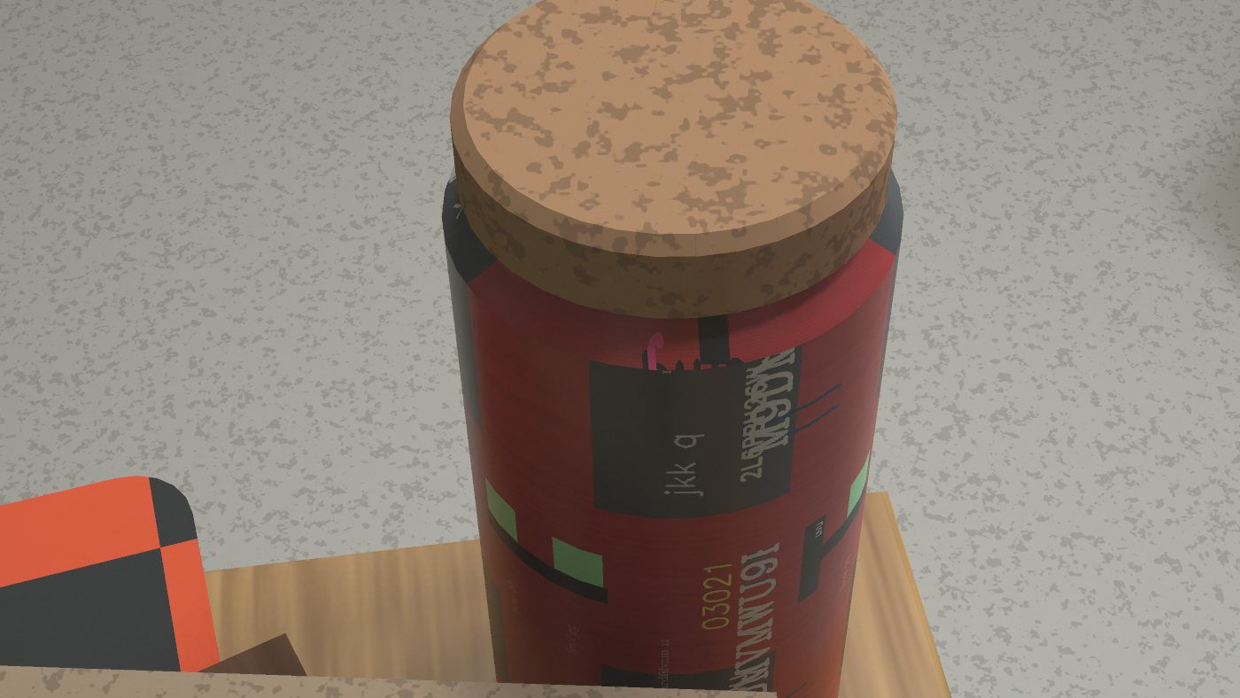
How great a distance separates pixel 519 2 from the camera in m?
1.773

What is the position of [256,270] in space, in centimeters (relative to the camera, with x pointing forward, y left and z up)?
(150.8, 31.2, 6.7)

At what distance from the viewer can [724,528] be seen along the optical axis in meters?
0.257

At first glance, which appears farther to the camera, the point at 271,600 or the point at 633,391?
the point at 271,600

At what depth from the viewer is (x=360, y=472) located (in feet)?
4.432

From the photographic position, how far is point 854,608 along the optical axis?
14.07 inches

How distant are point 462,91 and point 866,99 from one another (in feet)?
0.181

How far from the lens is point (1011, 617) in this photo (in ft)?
4.100

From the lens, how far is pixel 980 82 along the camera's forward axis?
5.485 feet

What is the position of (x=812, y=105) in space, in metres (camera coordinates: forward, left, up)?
(0.237, -0.026, 0.033)

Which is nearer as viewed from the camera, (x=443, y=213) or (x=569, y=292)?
(x=569, y=292)

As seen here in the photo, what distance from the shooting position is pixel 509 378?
24.6 cm

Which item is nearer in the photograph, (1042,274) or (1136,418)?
(1136,418)

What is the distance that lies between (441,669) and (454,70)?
54.88 inches

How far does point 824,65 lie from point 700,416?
52 millimetres

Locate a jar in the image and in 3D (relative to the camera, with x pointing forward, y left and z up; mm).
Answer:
[671, 336], at (231, -7, 2)

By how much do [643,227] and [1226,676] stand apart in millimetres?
1103

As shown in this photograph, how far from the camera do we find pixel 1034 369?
1415mm
